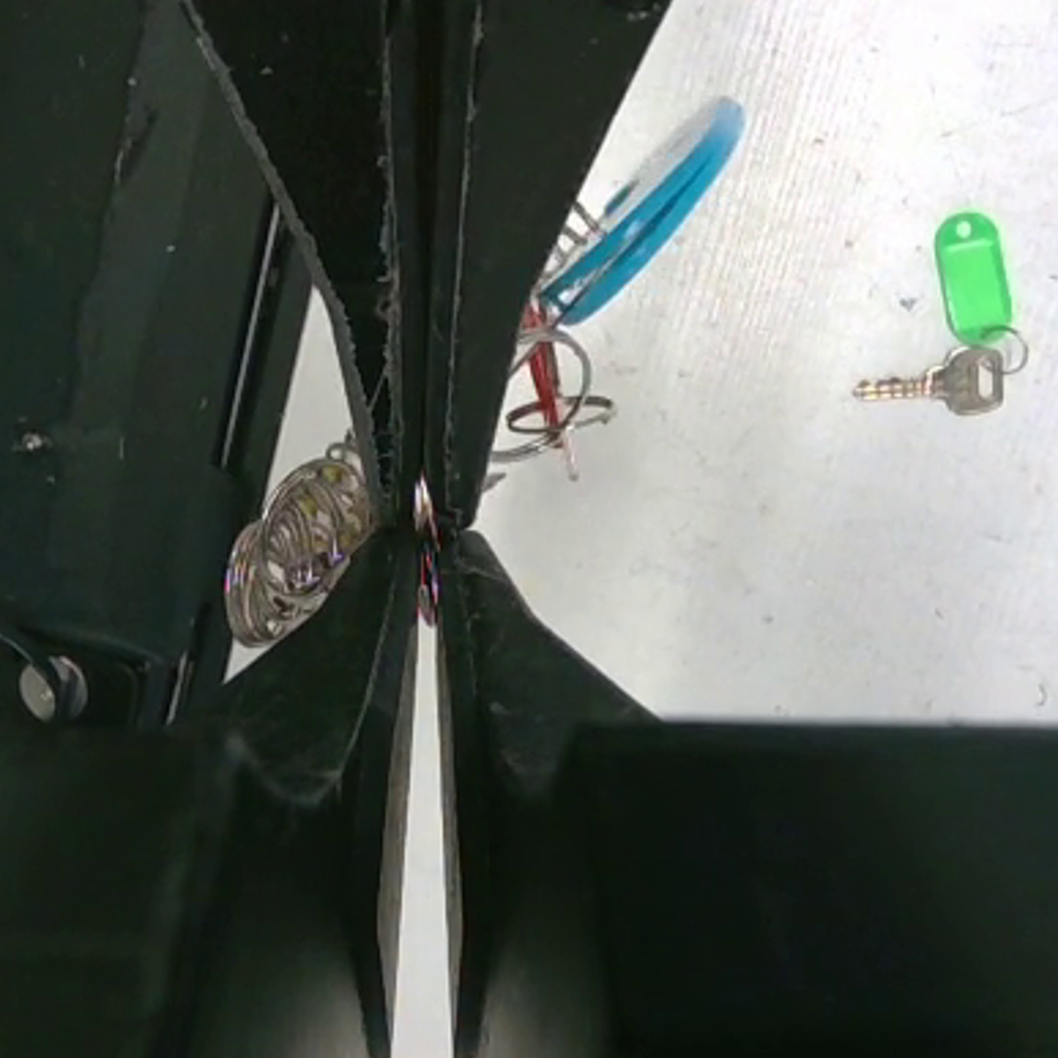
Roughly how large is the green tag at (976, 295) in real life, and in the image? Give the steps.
Actual size: about 4.8 cm
Edge pixels: (960, 214), (986, 342)
Apparent size = sqrt((986 - 960)^2 + (342 - 214)^2) = 131 px
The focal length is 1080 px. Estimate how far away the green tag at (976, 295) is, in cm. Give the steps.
Distance from the camera = focal length * actual size / apparent size = 1080 * 4.8 / 131 = 39.6 cm
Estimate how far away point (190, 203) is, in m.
0.430
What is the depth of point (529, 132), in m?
0.096
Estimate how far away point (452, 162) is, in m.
0.102
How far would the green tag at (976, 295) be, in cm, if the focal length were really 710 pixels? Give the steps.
Distance from the camera = focal length * actual size / apparent size = 710 * 4.8 / 131 = 26.0 cm
